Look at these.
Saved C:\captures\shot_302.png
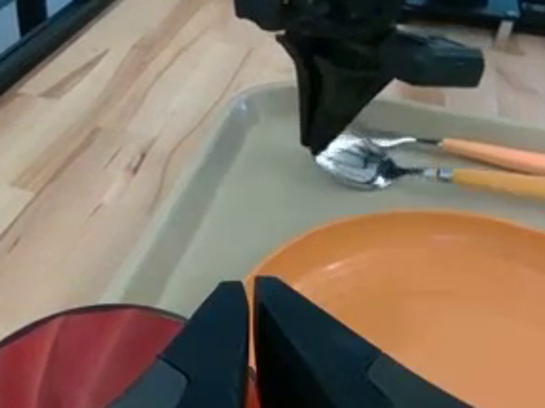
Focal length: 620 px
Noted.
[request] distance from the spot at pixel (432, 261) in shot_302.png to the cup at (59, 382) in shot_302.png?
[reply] about 25.3 centimeters
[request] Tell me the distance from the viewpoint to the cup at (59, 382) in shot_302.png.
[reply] about 16.7 centimeters
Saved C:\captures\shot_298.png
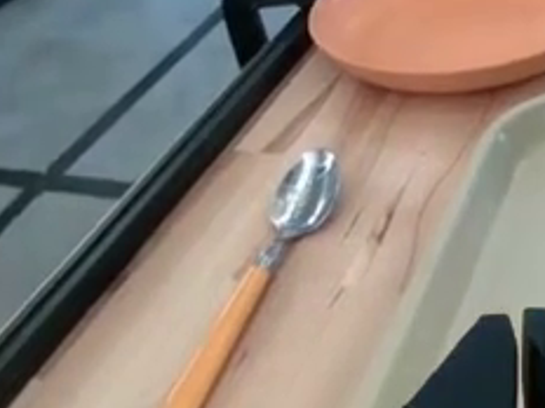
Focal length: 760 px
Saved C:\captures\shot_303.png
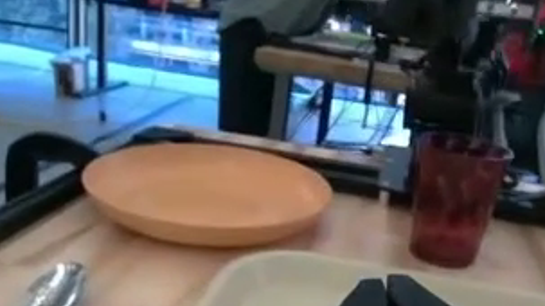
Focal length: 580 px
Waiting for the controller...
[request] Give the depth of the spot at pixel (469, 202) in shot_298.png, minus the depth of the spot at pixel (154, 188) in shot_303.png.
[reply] -23.1 centimeters
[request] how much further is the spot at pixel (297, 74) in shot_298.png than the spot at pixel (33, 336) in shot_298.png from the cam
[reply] about 18.3 centimeters
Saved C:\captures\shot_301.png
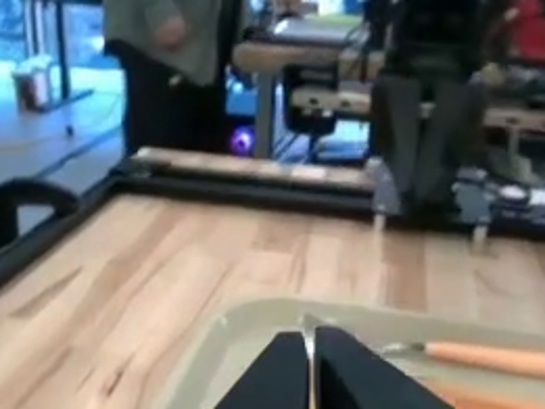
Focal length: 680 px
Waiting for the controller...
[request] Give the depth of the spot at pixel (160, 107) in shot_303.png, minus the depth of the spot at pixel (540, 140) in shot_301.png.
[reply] 411.1 centimeters
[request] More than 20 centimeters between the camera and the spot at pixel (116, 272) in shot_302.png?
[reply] yes
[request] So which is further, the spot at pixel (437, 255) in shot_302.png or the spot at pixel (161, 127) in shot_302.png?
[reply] the spot at pixel (161, 127) in shot_302.png
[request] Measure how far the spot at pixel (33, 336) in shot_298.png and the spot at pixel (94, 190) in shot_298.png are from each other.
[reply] about 181.8 centimeters
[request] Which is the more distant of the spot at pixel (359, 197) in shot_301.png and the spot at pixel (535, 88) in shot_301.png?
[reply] the spot at pixel (359, 197) in shot_301.png
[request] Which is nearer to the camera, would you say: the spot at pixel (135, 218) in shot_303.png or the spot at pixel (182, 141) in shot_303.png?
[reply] the spot at pixel (135, 218) in shot_303.png
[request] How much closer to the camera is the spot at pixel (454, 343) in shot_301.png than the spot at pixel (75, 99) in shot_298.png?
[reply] 219.8 centimeters
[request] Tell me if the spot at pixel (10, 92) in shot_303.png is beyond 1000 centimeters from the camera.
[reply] no
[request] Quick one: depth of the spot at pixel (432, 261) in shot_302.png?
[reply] about 37.0 centimeters
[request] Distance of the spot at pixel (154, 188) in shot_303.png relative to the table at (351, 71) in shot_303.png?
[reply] about 136.2 centimeters
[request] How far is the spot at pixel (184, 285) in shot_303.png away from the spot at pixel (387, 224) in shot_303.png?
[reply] about 26.0 centimeters
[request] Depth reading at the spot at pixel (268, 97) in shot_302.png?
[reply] about 50.5 centimeters
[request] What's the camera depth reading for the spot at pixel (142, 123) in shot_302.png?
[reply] about 48.5 centimeters
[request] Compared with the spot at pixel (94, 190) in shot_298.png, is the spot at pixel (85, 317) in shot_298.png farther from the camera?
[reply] no
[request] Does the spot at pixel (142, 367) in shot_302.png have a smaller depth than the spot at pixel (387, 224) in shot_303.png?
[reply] yes
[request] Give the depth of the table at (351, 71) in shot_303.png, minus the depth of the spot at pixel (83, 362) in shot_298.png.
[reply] 148.6 centimeters
